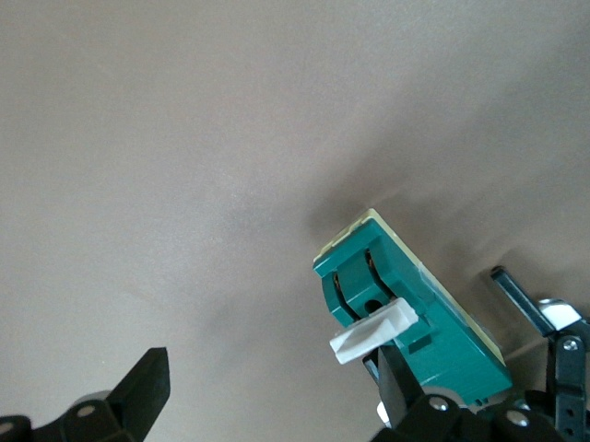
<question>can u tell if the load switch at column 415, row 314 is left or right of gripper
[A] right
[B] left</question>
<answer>[A]</answer>
